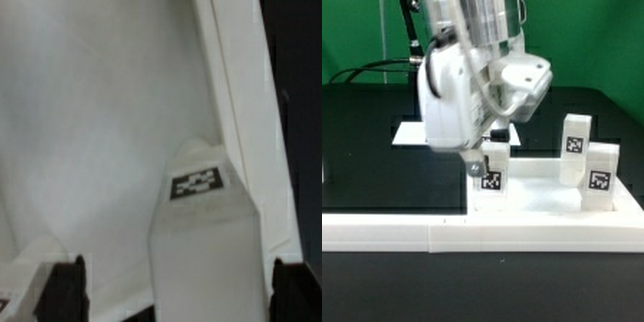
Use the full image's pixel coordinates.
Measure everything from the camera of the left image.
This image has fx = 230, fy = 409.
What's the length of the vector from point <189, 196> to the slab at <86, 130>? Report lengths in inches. Approximately 3.8 in.
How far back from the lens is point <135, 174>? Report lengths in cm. That's 15.5 cm.
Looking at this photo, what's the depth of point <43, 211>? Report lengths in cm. About 16.5 cm.
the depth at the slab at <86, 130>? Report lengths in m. 0.155 m or so.
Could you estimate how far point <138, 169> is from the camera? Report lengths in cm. 15.5 cm or so.
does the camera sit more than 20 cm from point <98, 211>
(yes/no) No
